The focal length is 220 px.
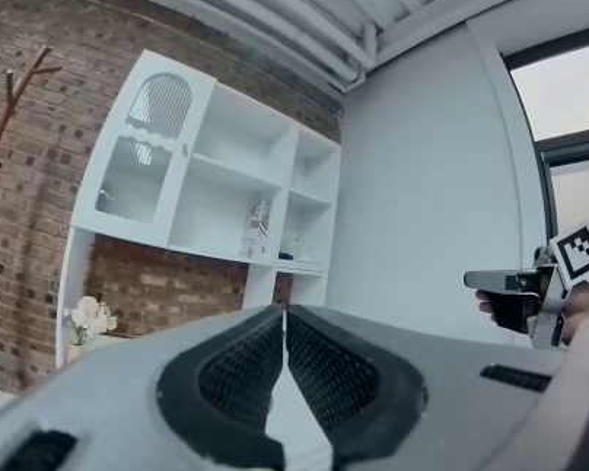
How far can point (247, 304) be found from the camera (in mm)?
1008

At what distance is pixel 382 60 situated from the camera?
122.7cm

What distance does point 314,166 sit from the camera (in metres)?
1.222

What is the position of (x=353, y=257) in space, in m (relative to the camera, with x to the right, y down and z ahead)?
(0.360, 0.138, 1.343)

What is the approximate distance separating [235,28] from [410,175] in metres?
1.415

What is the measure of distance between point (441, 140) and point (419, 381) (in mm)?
1326

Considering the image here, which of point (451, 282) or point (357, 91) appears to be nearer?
point (451, 282)

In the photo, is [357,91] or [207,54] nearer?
[207,54]

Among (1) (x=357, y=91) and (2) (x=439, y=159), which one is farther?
(1) (x=357, y=91)

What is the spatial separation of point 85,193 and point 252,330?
28.03 inches

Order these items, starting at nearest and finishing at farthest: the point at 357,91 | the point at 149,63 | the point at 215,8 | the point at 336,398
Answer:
the point at 336,398 → the point at 149,63 → the point at 215,8 → the point at 357,91

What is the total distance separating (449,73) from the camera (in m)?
0.942

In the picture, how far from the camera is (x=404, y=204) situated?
1.139 metres

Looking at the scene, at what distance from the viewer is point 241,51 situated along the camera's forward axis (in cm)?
106.6

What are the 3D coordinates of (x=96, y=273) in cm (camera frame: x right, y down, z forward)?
(-80.8, 18.9, 72.6)

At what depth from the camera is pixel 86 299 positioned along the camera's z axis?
506 mm

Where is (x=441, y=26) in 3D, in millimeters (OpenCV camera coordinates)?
(962, -1253, 866)

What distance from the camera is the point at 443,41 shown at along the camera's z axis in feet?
3.094

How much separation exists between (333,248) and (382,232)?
1.187 ft

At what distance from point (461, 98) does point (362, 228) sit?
947mm

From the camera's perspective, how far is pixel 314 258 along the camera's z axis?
1.010m

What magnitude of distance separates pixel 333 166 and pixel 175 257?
2.906ft

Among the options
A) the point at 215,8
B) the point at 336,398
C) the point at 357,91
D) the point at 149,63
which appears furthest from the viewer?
the point at 357,91
